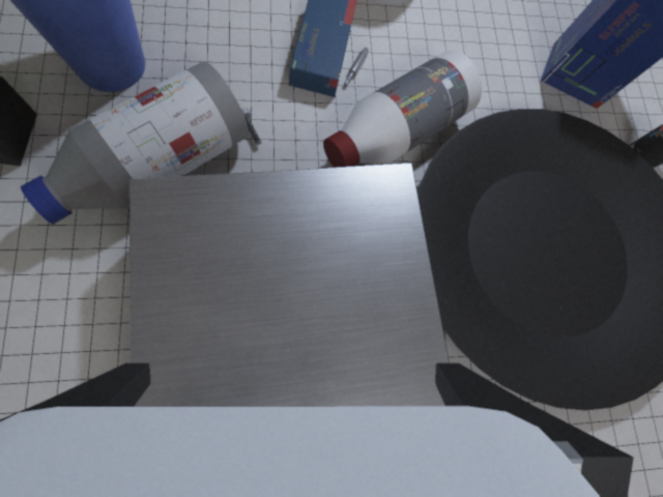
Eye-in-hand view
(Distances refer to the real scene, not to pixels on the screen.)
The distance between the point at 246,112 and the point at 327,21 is 0.108 m.
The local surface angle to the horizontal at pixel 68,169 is 32 deg.
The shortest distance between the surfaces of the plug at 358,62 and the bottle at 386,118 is 0.035 m.
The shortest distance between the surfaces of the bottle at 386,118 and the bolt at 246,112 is 0.051 m.
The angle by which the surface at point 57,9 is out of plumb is 6 deg.
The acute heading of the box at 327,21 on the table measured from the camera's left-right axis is 79 deg.
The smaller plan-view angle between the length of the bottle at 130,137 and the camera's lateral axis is 38 deg.
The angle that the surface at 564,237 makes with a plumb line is 90 deg.
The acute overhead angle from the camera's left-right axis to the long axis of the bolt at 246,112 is 62 deg.
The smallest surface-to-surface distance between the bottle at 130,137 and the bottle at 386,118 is 0.056 m.
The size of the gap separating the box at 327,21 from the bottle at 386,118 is 0.028 m.
